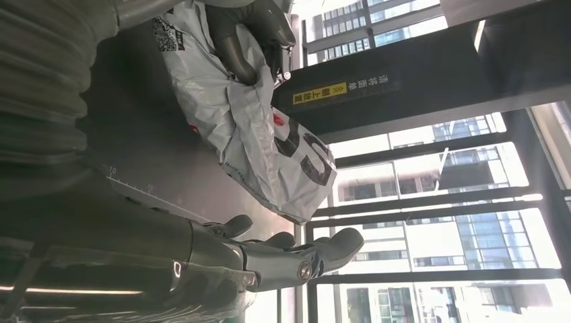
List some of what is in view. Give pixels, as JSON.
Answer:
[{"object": "package", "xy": [269, 147]}]

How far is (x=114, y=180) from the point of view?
281mm
